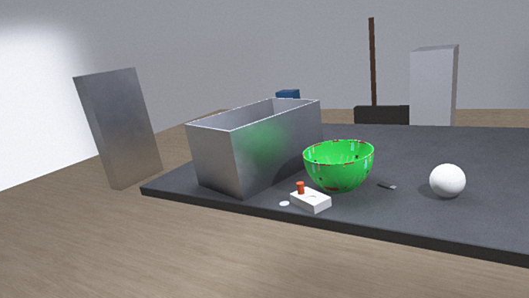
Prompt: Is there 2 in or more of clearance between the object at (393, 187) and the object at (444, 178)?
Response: Yes.

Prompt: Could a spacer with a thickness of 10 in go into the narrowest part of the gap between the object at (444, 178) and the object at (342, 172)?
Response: No.

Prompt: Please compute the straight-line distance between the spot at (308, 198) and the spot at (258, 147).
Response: 7 in.

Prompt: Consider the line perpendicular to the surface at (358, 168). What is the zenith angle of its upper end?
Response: 81 deg.

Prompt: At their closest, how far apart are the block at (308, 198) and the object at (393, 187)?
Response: 5 in.

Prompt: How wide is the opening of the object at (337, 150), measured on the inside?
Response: 6 in.

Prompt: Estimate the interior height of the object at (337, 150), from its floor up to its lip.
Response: 3 in.

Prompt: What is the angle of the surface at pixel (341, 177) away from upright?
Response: 16 deg.

